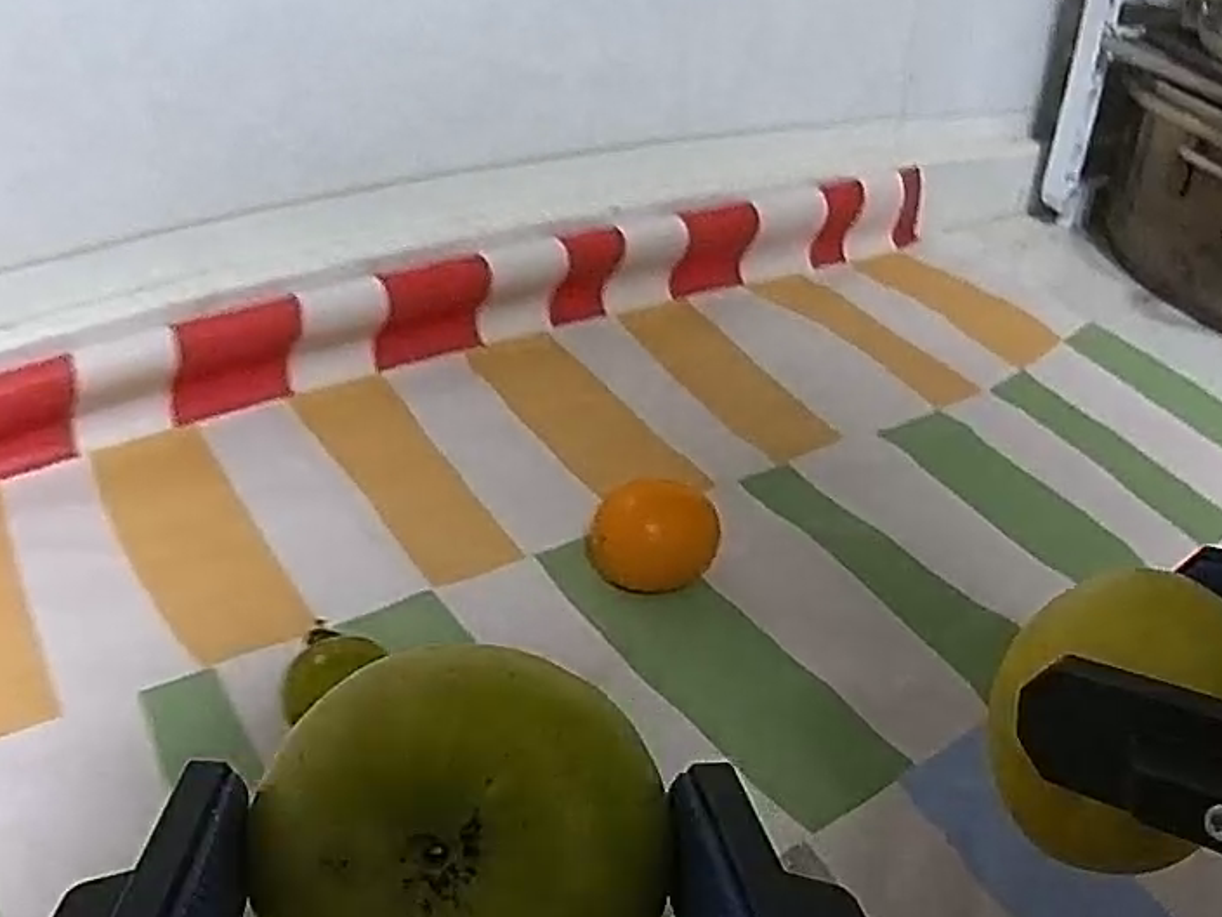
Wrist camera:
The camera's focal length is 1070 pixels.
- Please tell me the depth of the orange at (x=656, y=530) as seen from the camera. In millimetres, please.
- 285 mm.
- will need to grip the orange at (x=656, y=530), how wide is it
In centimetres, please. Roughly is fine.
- 4 cm.
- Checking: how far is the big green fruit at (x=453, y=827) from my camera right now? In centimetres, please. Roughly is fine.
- 11 cm.
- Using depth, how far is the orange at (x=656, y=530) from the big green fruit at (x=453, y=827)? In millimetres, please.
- 188 mm.
